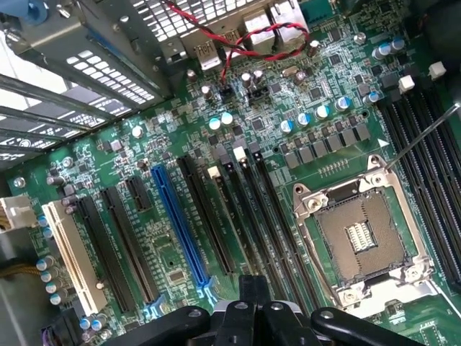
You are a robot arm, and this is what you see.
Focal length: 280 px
Operator: What's the bare processor socket at 363,238's width?
A: 53 mm B: 79 mm C: 36 mm
Robot: B
Operator: Estimate the camera's range to the bare processor socket at 363,238.
A: 105 mm B: 55 mm C: 201 mm D: 28 mm
Robot: C
